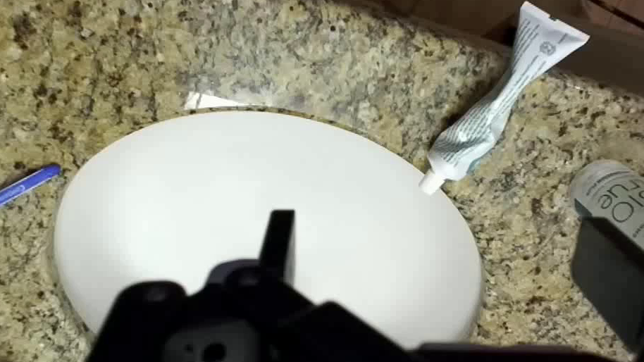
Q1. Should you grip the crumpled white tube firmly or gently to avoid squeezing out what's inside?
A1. Gently

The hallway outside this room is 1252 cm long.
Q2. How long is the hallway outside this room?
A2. The hallway outside this room is 1252 cm long.

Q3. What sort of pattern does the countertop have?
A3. Speckled, like granite

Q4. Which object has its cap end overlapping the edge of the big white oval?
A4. The crumpled white tube

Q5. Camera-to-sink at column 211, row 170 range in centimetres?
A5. 45.7 centimetres

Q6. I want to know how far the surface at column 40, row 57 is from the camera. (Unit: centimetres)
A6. 41.4 centimetres

